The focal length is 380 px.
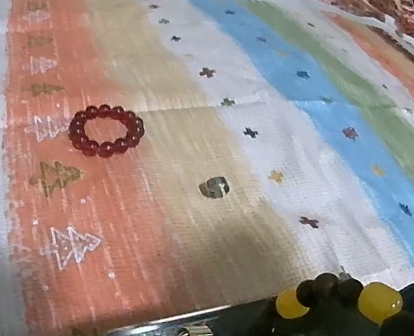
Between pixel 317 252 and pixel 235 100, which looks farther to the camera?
pixel 235 100

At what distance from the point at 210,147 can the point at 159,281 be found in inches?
5.96

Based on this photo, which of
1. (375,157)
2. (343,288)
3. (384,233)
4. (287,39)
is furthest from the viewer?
(287,39)

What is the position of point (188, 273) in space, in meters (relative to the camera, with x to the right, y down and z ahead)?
(-0.012, 0.071, 0.247)

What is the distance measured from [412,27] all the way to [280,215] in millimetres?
1030

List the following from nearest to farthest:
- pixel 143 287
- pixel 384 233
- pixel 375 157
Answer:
1. pixel 143 287
2. pixel 384 233
3. pixel 375 157

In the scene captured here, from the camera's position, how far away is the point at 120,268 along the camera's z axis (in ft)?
0.778

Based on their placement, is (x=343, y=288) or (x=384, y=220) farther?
(x=384, y=220)

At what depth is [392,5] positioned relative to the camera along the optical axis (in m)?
1.023

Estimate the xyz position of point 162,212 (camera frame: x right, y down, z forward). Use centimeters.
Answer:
(-3.4, 3.3, 28.2)

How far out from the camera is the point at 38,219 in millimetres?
252

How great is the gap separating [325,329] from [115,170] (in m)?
0.201

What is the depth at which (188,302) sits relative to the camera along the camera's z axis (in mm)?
230

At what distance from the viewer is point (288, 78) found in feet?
1.627

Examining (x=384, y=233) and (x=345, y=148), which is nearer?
(x=384, y=233)

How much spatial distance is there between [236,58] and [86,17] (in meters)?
0.235

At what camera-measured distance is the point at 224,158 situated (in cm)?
34.5

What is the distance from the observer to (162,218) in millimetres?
277

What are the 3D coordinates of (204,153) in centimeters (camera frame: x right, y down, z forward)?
(-0.2, -1.4, 34.4)

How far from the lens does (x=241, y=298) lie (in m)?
0.240

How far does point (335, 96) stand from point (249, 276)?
1.111 ft

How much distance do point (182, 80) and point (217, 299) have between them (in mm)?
275

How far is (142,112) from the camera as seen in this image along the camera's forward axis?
0.371 m
